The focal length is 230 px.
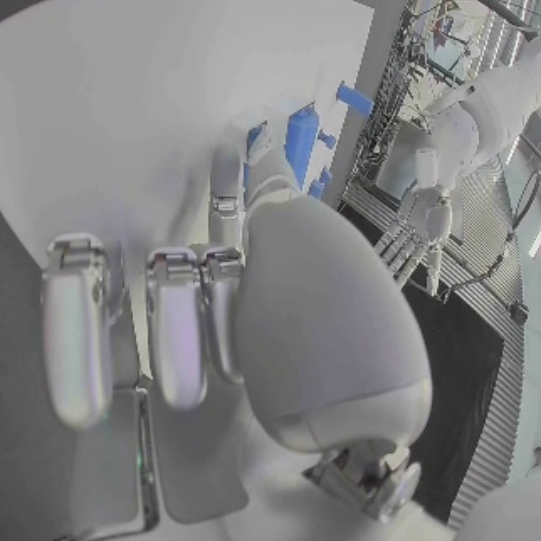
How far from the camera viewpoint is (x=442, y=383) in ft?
3.241

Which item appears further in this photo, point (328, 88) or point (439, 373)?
point (439, 373)

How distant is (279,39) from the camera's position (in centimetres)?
10.7

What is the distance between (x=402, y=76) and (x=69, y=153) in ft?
2.823

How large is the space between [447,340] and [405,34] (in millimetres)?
1227

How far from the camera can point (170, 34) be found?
60 millimetres

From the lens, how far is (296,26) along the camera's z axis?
0.111 metres

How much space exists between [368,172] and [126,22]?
95.7 centimetres

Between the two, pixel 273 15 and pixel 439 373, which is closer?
pixel 273 15

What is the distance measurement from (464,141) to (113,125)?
39.6 centimetres

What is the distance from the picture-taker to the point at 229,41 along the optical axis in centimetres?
8.2

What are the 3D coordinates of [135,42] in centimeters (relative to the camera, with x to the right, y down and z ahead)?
(-4.8, -6.1, 5.3)

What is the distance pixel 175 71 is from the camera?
0.071 metres

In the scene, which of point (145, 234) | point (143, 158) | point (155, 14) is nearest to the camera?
point (155, 14)

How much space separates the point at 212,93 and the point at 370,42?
33.4cm

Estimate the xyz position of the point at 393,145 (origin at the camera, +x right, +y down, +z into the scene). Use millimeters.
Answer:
(595, -453, 911)

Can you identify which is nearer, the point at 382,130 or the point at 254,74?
the point at 254,74

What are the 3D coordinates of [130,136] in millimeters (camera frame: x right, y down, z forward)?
(-56, -40, 72)

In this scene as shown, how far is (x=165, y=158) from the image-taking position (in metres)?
0.092

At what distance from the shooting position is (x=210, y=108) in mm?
98

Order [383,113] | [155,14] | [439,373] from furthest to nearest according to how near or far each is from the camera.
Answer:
[439,373] > [383,113] > [155,14]

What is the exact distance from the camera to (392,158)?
0.872 m

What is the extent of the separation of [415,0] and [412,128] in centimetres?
69.4
